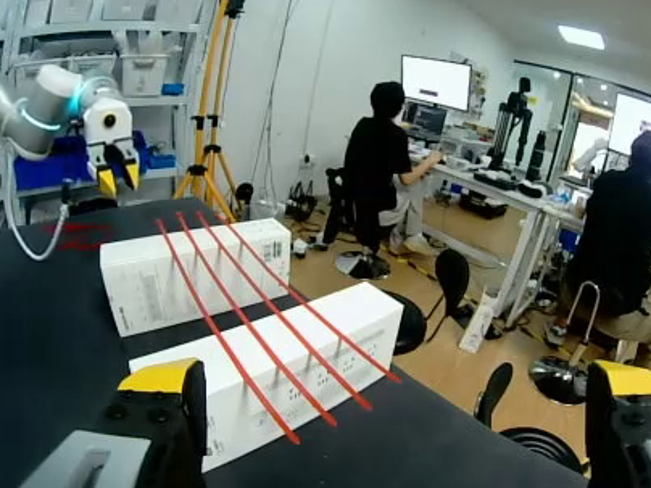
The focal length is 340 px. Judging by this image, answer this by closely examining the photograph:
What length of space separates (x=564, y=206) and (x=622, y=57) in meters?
3.81

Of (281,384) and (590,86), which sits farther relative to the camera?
(590,86)

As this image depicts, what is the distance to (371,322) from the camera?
1.091 feet

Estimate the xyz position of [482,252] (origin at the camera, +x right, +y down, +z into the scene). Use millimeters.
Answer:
(1262, 77, 2542)

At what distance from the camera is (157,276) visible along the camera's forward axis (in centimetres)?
39.9

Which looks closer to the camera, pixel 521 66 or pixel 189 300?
pixel 189 300

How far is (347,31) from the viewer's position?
2.73 meters

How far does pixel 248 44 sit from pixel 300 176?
1.32 metres

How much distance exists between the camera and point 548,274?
227.8 cm

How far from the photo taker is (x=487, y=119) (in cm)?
494.9

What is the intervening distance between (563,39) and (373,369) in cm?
525.5

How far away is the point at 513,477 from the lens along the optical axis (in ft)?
0.83

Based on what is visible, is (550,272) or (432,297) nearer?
(432,297)

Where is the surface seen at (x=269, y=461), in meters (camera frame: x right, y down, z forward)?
(-0.066, 0.212, 0.283)

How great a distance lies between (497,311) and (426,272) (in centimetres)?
59.4

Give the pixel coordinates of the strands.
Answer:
(252, 327)

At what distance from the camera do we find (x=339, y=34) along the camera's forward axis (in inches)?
105.86

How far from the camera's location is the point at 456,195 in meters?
4.07
